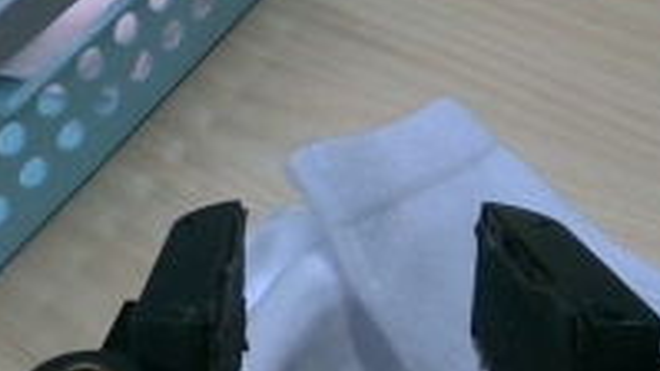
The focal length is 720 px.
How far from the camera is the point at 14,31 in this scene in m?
0.150

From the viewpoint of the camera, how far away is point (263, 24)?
253mm

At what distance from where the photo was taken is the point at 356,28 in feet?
0.818

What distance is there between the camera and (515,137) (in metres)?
0.222

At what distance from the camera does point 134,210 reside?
214 mm

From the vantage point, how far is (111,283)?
201 mm

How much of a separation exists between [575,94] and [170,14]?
0.127 metres

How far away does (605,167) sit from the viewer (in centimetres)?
21.4

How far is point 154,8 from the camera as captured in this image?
8.18 inches

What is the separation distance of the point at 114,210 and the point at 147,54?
0.048 m

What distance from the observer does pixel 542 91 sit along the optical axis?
0.231m

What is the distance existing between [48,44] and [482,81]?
0.136 metres

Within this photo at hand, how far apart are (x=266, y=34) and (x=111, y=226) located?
3.41 inches

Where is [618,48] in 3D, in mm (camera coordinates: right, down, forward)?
(93, -44, 239)

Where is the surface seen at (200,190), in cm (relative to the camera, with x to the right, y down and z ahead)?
(-3.9, 0.2, 21.7)

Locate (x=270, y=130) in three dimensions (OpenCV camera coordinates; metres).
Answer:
(-0.019, -0.017, 0.228)

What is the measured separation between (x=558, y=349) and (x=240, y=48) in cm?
19.2
